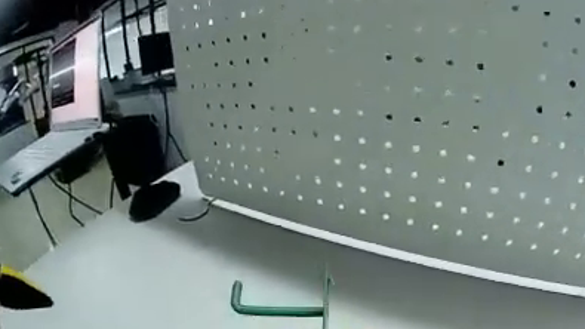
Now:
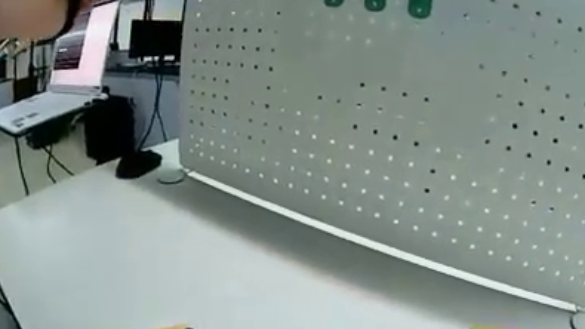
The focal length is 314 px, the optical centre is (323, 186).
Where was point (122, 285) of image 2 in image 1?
out of view
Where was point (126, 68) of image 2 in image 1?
[142, 86]
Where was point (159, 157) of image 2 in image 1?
[177, 187]
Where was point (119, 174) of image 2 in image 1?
[133, 216]
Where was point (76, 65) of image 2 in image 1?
[71, 100]
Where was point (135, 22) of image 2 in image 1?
[142, 39]
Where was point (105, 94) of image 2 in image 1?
[109, 123]
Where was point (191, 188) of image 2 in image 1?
[217, 222]
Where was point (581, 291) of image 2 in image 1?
out of view
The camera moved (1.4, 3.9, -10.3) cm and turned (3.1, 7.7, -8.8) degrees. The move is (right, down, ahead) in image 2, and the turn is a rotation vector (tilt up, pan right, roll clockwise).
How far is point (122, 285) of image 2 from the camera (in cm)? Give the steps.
Same point in image 1: out of view, so can't triangulate
Estimated depth ≈ 27.5 cm
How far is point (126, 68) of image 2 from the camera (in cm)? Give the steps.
Same point in image 1: (142, 86)
Lens distortion: too large to triangulate
Estimated depth ≈ 225.3 cm
